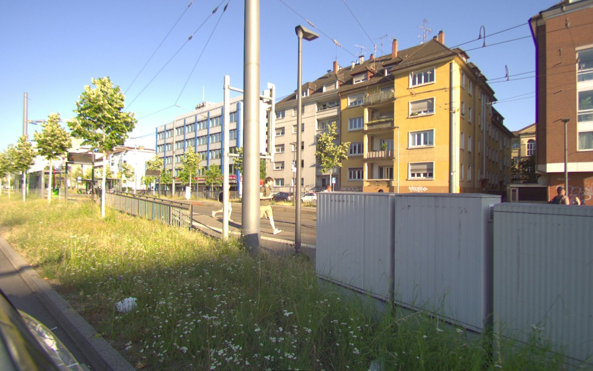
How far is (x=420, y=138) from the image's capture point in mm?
33179

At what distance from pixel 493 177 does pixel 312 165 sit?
27403 mm

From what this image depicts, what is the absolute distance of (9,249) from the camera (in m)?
6.74

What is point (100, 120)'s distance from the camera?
11753 mm

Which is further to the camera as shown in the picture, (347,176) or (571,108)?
(347,176)

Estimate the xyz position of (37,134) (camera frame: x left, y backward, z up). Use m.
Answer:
(14.84, -18.01, 2.85)

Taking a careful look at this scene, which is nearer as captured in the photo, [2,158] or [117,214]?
[117,214]

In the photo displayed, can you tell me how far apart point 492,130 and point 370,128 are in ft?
73.2

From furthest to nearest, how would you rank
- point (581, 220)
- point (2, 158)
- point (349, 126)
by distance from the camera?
1. point (349, 126)
2. point (2, 158)
3. point (581, 220)

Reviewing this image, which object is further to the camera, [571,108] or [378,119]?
[378,119]

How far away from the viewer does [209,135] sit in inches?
2586

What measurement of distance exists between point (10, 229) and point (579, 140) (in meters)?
36.1

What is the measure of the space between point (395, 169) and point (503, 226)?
3423 cm

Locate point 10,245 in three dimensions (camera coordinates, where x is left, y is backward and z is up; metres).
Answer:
(6.89, -7.55, -1.44)

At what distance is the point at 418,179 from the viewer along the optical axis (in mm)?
33118

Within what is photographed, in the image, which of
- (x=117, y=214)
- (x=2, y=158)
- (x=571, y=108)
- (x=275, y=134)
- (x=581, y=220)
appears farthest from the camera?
(x=275, y=134)

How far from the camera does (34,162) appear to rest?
25.2 meters

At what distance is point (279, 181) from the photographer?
169ft

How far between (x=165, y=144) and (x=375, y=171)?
59738 millimetres

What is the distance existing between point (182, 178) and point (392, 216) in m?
62.7

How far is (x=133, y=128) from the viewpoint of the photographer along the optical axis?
1229 cm

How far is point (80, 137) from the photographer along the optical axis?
10.9 m

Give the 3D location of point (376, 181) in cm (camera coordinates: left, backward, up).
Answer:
(-1004, -3648, 37)
